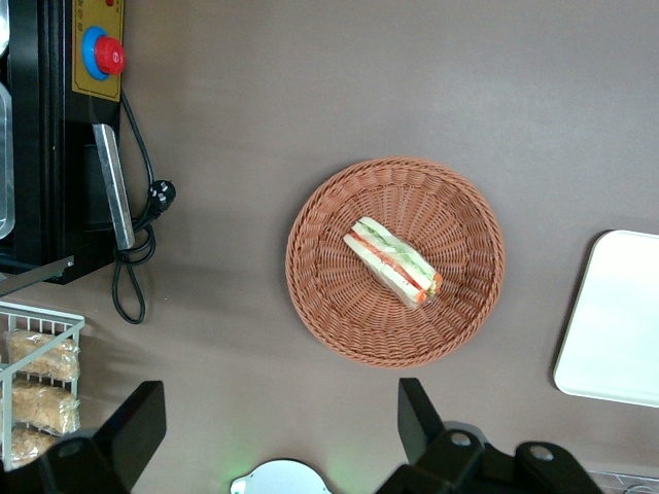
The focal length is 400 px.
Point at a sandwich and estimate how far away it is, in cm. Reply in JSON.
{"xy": [402, 268], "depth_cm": 48.4}
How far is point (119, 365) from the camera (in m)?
0.65
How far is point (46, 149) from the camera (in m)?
0.42
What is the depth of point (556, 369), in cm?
61.7
